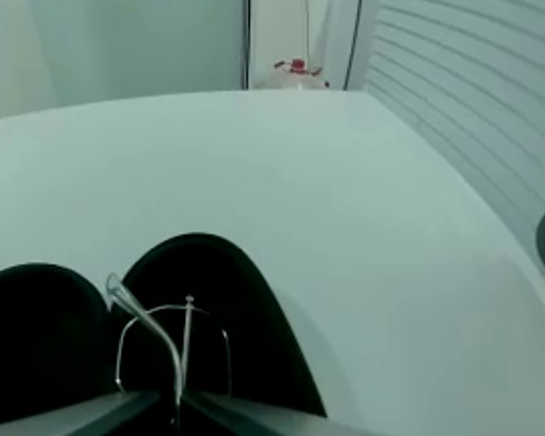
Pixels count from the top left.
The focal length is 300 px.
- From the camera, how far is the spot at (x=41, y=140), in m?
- ~0.257 m
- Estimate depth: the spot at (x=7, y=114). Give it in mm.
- ~1101 mm
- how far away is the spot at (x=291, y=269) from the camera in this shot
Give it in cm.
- ~17.5 cm
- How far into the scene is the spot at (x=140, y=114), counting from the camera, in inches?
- ~12.3 in
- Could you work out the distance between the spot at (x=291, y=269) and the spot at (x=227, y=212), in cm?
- ~5.9 cm
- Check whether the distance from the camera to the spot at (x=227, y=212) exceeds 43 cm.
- No
